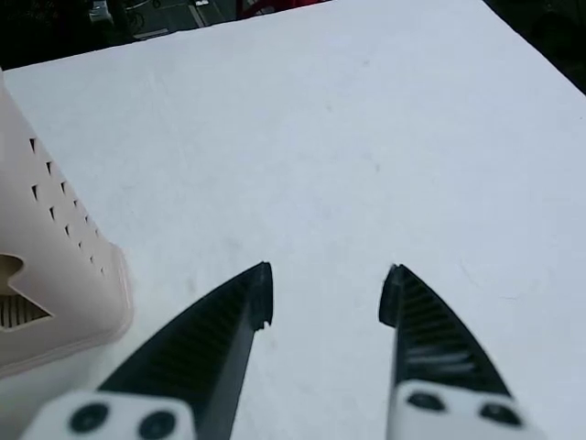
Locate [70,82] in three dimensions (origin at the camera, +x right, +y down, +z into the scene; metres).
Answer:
(-0.207, -0.123, 0.372)

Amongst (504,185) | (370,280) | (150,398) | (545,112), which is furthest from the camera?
(545,112)

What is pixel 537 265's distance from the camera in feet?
1.002

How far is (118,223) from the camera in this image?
305 mm

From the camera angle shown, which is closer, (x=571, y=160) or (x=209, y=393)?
(x=209, y=393)

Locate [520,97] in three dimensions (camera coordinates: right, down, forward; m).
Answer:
(0.209, -0.117, 0.397)

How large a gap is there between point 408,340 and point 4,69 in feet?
2.342

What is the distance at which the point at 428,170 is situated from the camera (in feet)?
1.135

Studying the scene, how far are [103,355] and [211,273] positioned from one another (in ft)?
0.270

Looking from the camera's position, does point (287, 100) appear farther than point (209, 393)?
Yes

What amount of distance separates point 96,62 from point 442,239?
34.7cm

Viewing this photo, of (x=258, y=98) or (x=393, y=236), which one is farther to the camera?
(x=258, y=98)

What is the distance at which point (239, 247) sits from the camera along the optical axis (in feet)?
0.983

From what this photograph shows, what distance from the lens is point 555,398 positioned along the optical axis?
0.846 ft

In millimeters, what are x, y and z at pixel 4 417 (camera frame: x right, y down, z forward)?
(-172, 114, 236)

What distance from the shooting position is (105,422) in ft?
0.237

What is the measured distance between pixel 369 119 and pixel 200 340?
1.018 ft

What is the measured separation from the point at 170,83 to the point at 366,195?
207 millimetres

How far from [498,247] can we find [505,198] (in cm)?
4.8

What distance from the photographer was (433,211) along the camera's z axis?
32.5 centimetres

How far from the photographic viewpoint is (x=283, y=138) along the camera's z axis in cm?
35.4

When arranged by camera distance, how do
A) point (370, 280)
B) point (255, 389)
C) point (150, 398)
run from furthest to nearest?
point (370, 280) > point (255, 389) > point (150, 398)

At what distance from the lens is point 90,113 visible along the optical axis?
35.6 centimetres
